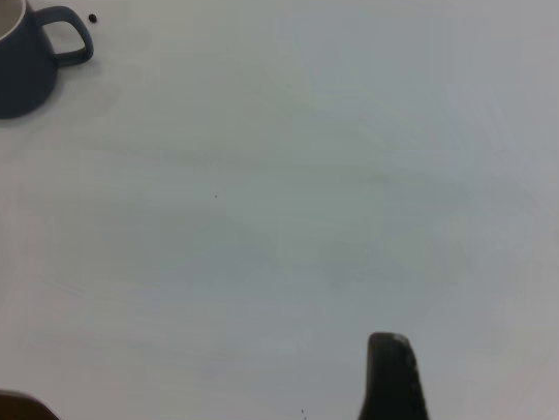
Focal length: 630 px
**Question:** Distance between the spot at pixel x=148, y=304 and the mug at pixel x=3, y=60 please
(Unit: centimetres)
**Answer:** 22.2 cm.

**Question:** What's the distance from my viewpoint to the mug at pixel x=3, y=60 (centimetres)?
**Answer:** 49.7 cm.

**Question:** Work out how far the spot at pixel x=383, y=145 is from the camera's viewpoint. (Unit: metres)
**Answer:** 0.557 m.

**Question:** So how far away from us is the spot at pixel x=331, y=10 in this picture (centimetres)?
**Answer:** 62.9 cm.

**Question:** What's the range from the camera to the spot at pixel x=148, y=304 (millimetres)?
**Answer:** 481 mm.

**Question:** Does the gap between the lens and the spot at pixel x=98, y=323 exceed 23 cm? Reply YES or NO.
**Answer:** YES.

